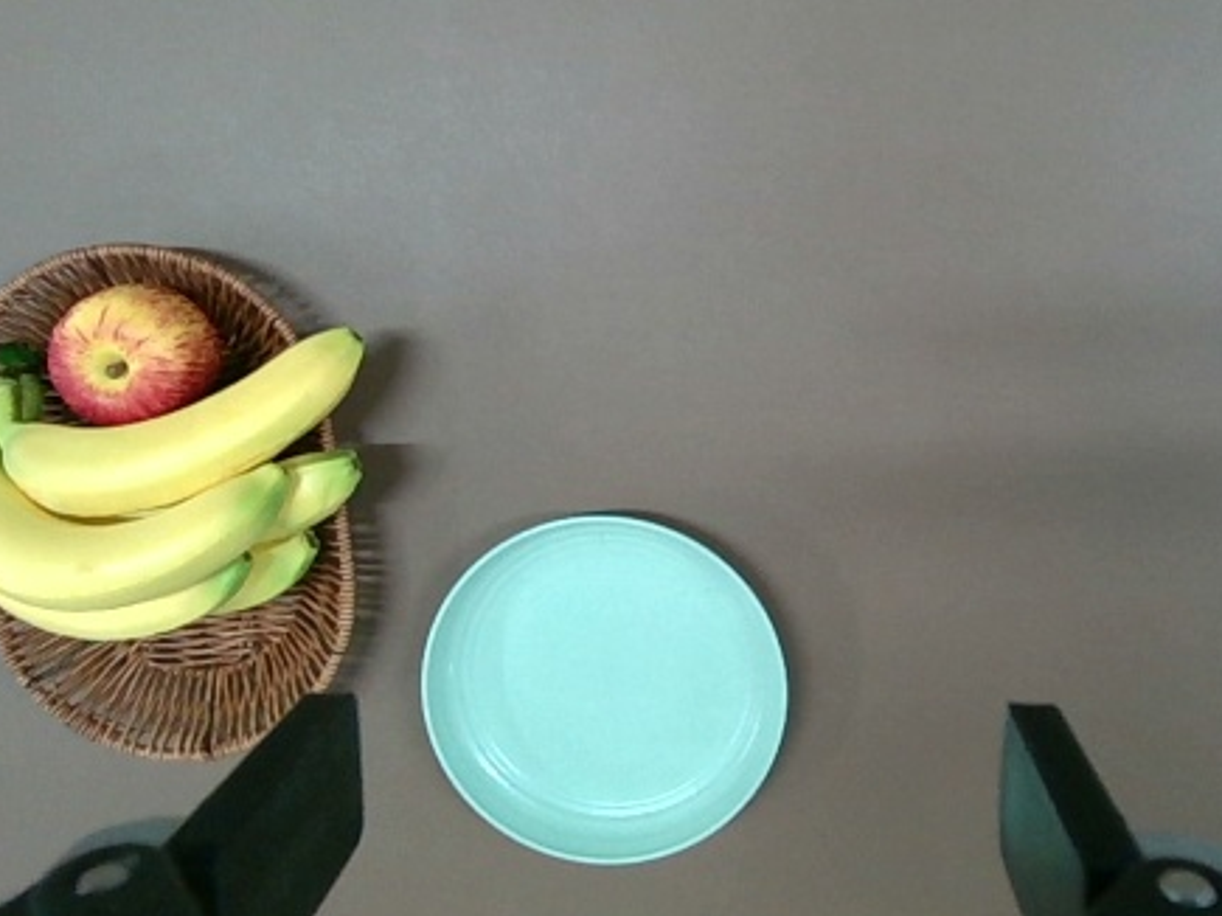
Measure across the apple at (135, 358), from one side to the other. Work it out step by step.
True size ≈ 6.6 cm
Edges: (111, 286), (154, 414)
Size in the image = √((154 - 111)² + (414 - 286)²) = 135 px
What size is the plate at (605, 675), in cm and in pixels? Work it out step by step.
True size ≈ 19.9 cm
Edges: (444, 770), (763, 610)
Size in the image = √((763 - 444)² + (770 - 610)²) = 357 px
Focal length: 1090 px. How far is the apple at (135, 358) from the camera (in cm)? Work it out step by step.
Depth = focal length · true size / size in the image = 1090 · 6.6 / 135 = 53.3 cm
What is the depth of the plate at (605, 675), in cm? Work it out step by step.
Depth = focal length · true size / size in the image = 1090 · 19.9 / 357 = 60.8 cm
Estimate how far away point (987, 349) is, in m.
0.59
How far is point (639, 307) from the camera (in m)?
0.59
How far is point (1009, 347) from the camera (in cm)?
58.7
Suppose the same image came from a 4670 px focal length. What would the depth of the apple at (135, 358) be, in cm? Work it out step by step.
Depth = focal length · true size / size in the image = 4670 · 6.6 / 135 = 228.3 cm
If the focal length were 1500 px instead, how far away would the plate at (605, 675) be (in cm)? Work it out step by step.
Depth = focal length · true size / size in the image = 1500 · 19.9 / 357 = 83.6 cm
